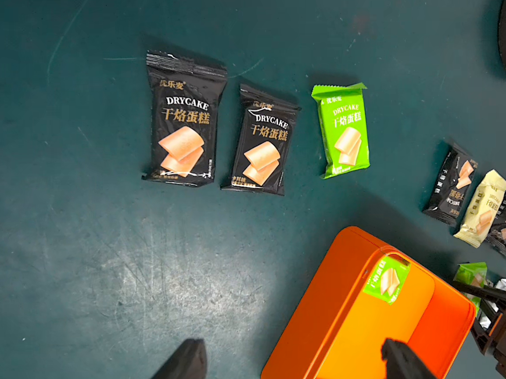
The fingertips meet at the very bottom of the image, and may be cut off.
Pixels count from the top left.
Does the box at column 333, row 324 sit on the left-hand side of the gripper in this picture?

No

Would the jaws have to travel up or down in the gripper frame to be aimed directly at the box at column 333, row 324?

Down

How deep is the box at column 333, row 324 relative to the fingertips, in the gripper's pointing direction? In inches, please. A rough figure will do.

4 inches

